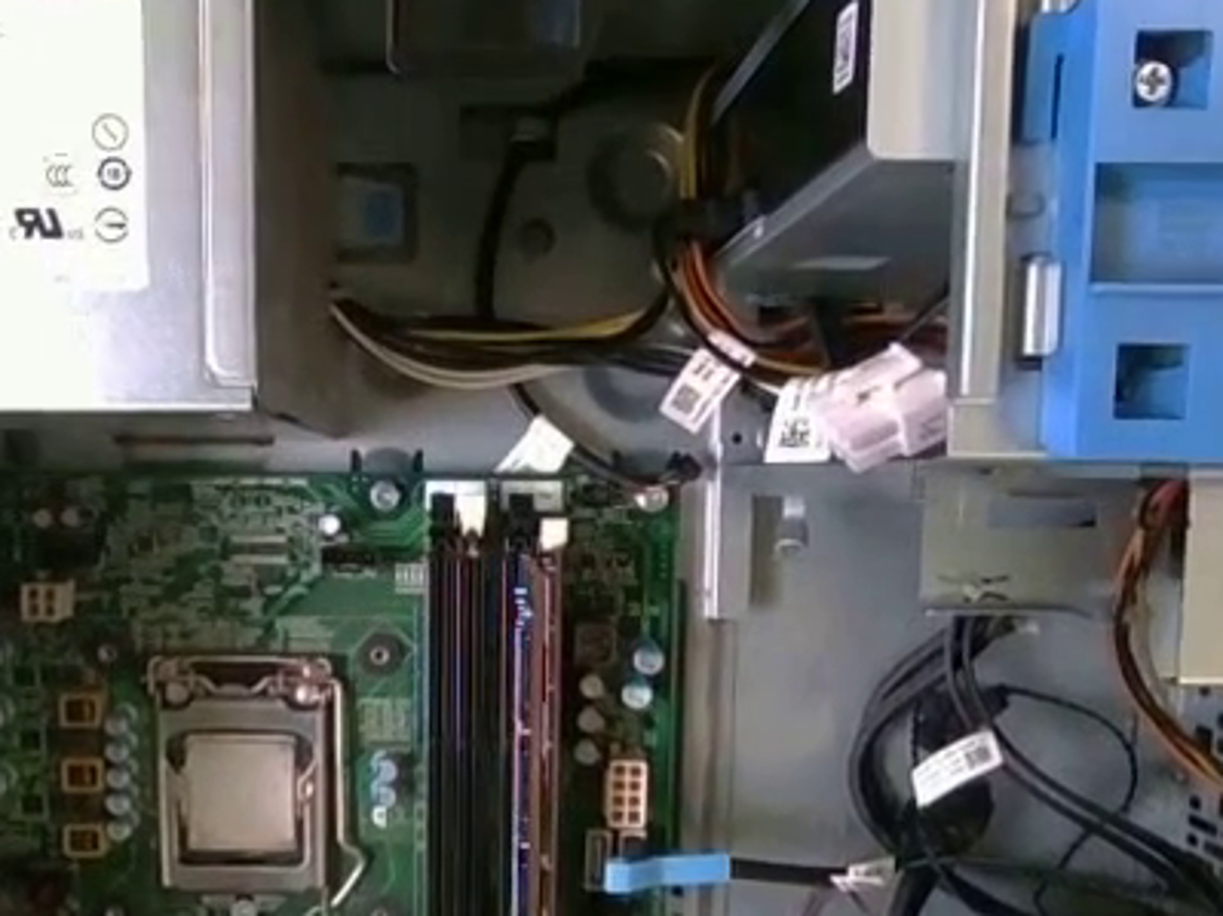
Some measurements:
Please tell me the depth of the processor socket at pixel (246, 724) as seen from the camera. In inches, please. 13.0
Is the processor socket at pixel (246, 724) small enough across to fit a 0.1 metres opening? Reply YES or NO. YES
